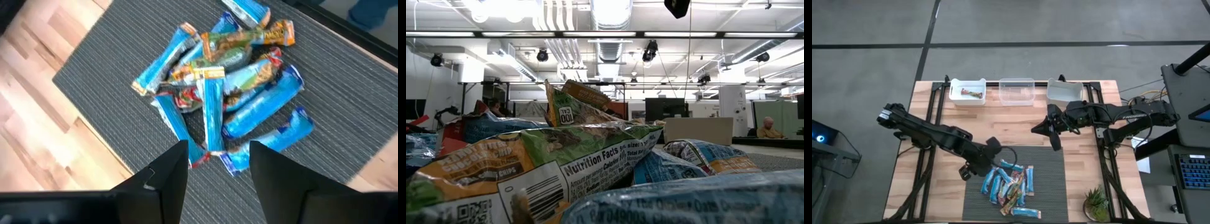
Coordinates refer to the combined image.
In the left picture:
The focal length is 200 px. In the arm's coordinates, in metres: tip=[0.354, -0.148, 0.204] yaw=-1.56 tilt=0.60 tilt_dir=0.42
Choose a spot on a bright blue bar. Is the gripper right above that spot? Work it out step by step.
Bright blue bar: at (211, 108)
Going straight down, the gripper lands at: (244, 152)
Offset right in the image ≈ -0.034 m
Offset up in the image ≈ 0.054 m
Image right, in the arm's axes = (cos(yaw), sin(yaw)) = (cos(-1.56), sin(-1.56)) = (0.011, -1.000)
Image up, in the arm's axes = (-sin(yaw), cos(yaw)) = (1.000, 0.011)
Move = offset right · image right + offset up · image up = -0.034 · (0.011, -1.000) + 0.054 · (1.000, 0.011) = (0.054, 0.035) m
Target = tip + move = (0.354, -0.148) + (0.054, 0.035) = (0.408, -0.113) m
Distance to move = √(0.054² + 0.035²) = 0.064 m
Lined up (within 0.02 m)? 0.064 ≥ 0.02, so no
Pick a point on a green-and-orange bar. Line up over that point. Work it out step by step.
Green-and-orange bar: at (245, 40)
Going straight down, the gripper lands at: (244, 152)
Offset right in the image ≈ 0.012 m
Offset up in the image ≈ 0.151 m
Image right, in the arm's axes = (cos(yaw), sin(yaw)) = (cos(-1.56), sin(-1.56)) = (0.011, -1.000)
Image up, in the arm's axes = (-sin(yaw), cos(yaw)) = (1.000, 0.011)
Move = offset right · image right + offset up · image up = 0.012 · (0.011, -1.000) + 0.151 · (1.000, 0.011) = (0.151, -0.010) m
Target = tip + move = (0.354, -0.148) + (0.151, -0.010) = (0.505, -0.158) m
Distance to move = √(0.151² + (-0.010)²) = 0.151 m
Lined up before the move (within 0.02 m)? 0.151 ≥ 0.02, so no
